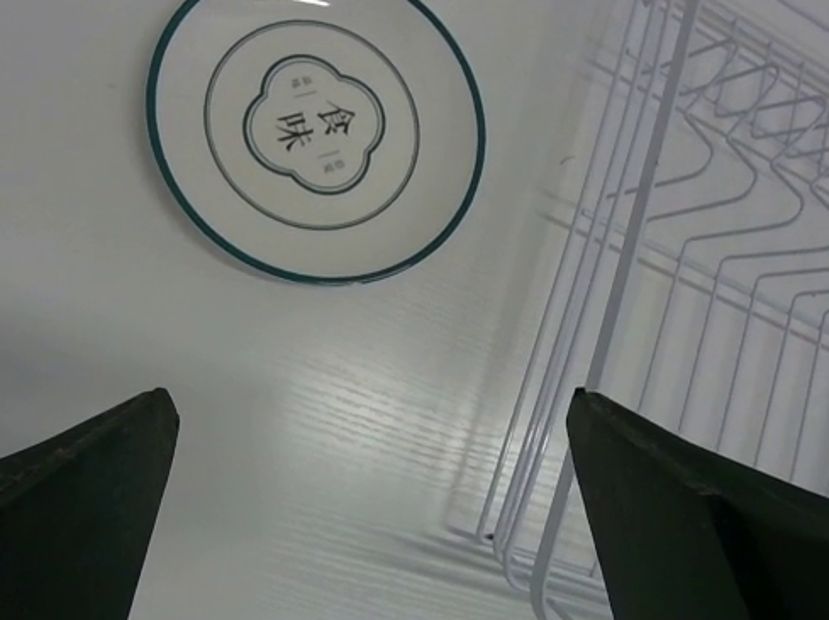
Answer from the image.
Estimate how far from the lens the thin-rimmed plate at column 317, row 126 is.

About 0.360 meters

